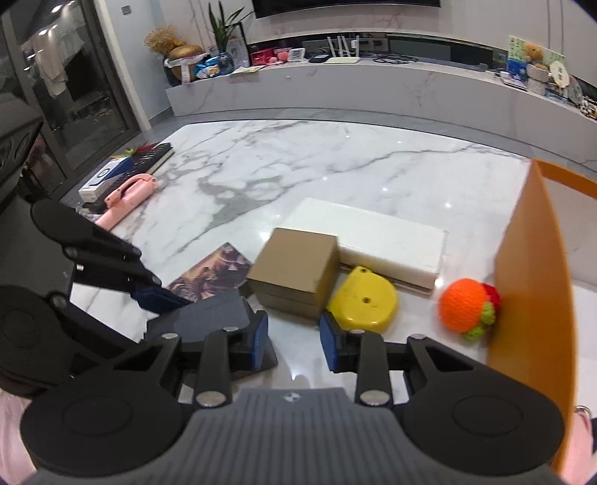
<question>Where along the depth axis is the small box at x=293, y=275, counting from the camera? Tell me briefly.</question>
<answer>Roughly 20.8cm from the viewpoint.</answer>
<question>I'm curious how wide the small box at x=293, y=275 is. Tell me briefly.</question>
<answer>6.6cm, roughly.</answer>
